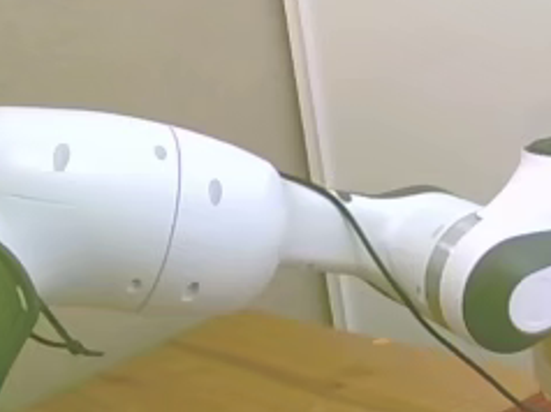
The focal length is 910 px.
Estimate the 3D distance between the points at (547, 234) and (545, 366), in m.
0.23
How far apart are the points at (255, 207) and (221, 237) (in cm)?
2.7
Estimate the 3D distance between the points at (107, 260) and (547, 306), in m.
0.30
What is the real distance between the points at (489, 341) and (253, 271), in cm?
19.1
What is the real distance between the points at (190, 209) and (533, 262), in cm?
24.0
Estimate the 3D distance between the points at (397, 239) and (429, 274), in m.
0.05
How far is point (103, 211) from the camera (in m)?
0.45
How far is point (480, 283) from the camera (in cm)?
60.0
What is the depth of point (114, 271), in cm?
46.6
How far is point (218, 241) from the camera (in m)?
0.48
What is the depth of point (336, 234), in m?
0.66
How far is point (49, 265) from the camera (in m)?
0.45
